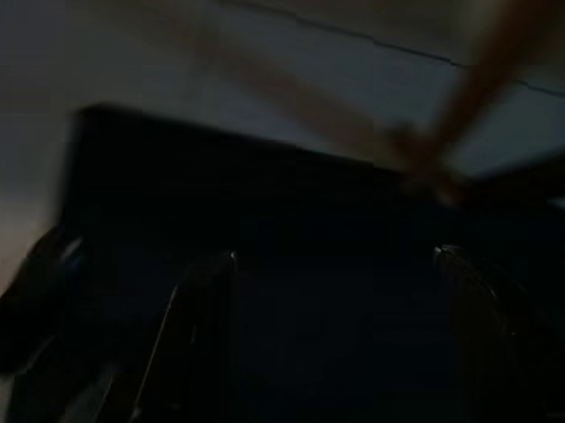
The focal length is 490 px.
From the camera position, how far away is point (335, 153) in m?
0.717

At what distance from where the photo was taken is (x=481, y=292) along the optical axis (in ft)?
0.295

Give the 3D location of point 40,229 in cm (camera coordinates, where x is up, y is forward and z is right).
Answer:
(-2.4, 65.3, -32.1)

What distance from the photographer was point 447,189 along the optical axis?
0.724 metres

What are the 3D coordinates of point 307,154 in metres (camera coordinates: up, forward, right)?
(0.084, 0.708, 0.038)

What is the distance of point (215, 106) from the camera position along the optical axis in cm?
70.8

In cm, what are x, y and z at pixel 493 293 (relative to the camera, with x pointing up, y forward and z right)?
(-1.5, 8.7, 3.9)

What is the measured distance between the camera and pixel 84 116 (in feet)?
2.248

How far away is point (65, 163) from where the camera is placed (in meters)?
0.670

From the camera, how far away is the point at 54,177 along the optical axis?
66.5 centimetres

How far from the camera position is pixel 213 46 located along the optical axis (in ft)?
2.395

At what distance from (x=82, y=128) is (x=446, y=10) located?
61.6 centimetres

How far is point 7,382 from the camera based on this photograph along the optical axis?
2.071 feet

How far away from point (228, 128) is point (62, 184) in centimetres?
24.0

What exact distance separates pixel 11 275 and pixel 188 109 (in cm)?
32.2

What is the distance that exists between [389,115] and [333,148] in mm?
111
